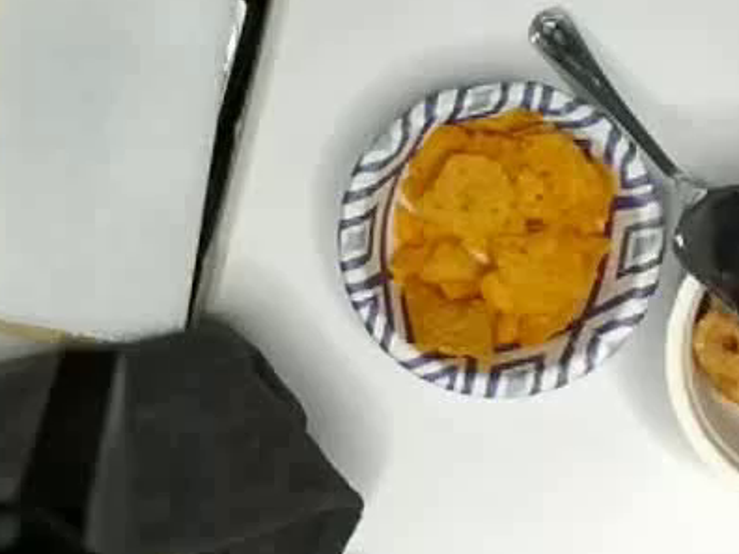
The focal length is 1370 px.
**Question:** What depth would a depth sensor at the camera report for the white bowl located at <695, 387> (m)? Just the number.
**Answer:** 0.653

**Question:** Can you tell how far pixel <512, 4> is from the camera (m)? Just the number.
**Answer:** 0.662

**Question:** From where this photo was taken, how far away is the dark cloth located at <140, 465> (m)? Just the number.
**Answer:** 0.634

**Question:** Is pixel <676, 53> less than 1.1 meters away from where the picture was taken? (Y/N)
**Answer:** Y.

